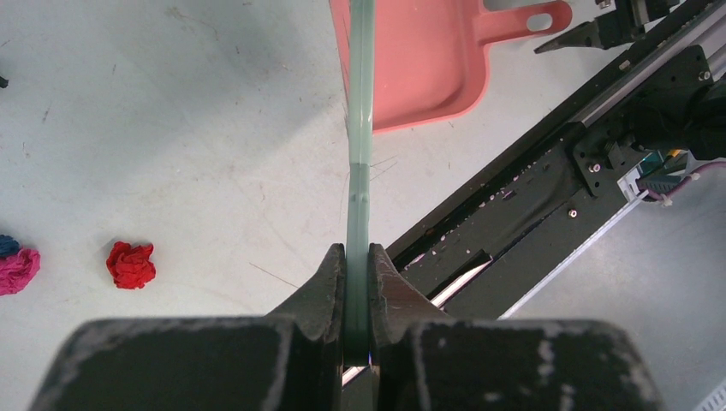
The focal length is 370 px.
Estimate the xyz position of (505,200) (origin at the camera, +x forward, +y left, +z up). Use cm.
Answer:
(38.5, -14.7, 0.6)

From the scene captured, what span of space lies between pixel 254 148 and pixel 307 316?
0.863ft

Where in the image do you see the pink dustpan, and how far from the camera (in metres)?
[428,59], 0.339 metres

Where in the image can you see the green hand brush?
(360, 129)

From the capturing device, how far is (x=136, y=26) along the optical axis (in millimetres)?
278

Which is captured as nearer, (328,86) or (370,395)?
(370,395)

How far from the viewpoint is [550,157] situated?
39.1 cm

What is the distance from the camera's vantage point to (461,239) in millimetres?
379

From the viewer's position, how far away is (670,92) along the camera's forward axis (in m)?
0.366

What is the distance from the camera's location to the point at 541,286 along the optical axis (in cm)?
41.2

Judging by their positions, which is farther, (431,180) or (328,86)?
(431,180)

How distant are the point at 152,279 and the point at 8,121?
0.154 m

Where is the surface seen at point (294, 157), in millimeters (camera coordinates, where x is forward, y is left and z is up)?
(325, 62, 44)

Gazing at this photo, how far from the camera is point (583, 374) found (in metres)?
0.032

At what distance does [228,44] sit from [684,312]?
0.624 metres

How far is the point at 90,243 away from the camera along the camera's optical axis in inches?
11.59

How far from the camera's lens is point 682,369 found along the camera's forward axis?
0.498 meters

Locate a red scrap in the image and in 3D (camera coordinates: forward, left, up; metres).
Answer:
(131, 263), at (0.283, 0.181, -0.044)

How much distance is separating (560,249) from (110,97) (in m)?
0.453

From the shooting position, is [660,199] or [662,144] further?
[660,199]
